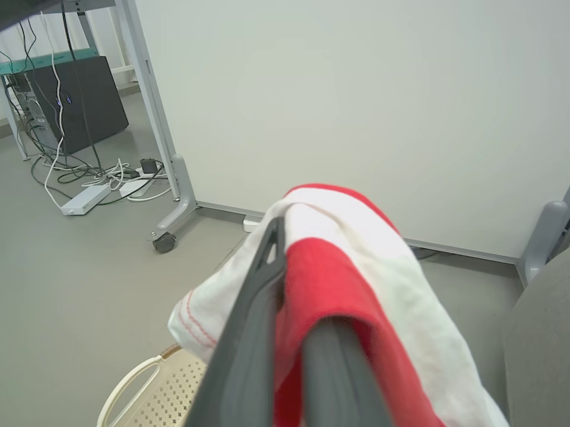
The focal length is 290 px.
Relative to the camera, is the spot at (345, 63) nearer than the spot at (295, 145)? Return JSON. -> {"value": true}
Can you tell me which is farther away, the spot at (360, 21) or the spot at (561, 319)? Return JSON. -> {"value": "spot at (360, 21)"}
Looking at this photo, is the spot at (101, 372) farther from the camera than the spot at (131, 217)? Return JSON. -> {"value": false}
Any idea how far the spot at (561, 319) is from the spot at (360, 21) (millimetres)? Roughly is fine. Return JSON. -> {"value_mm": 543}
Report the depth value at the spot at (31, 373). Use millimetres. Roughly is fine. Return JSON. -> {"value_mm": 584}
